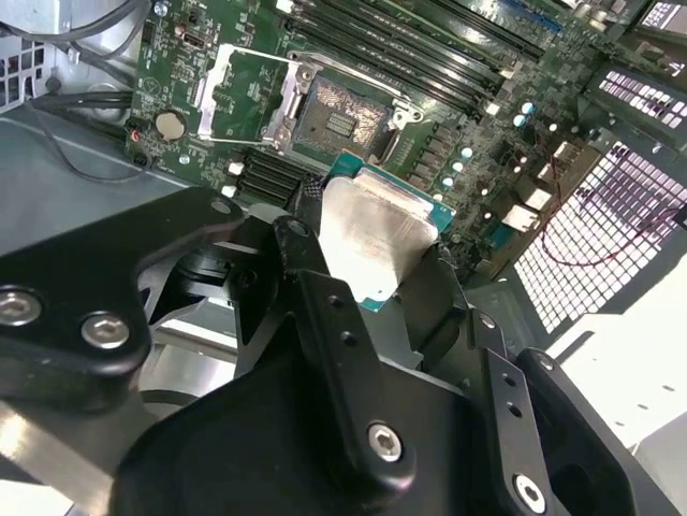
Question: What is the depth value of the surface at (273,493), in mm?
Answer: 56 mm

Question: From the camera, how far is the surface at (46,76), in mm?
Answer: 302 mm

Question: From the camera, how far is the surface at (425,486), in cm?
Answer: 6.6 cm

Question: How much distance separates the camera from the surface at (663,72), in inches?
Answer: 8.4 in

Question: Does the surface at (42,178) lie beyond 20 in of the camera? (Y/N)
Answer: N

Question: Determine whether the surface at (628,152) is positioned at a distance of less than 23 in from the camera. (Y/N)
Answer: Y

